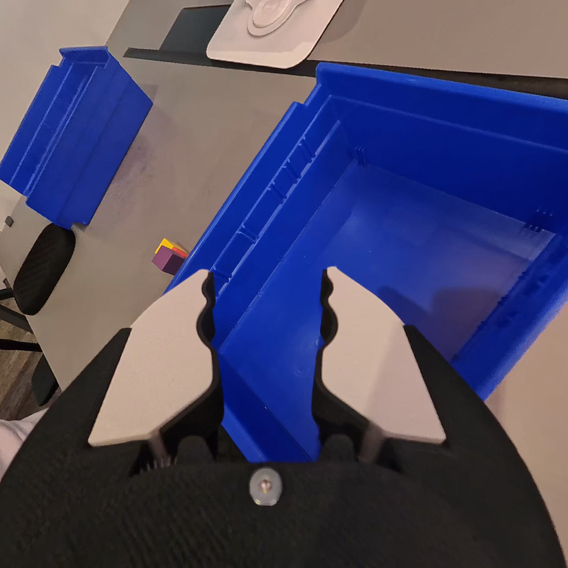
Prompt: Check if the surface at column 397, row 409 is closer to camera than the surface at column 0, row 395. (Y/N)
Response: Y

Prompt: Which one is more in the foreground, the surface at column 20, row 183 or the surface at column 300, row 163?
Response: The surface at column 300, row 163

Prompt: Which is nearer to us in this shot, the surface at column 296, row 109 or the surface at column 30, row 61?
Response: The surface at column 296, row 109

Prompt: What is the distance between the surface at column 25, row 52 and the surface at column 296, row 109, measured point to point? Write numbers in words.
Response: Three thousand thirty millimetres

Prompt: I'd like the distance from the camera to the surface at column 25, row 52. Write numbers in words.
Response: Two thousand seven millimetres

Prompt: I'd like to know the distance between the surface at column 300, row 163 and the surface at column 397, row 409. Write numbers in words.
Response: Two hundred forty-two millimetres

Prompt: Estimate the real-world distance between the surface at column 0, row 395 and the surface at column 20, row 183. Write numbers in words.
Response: Two thousand one hundred fifty-eight millimetres

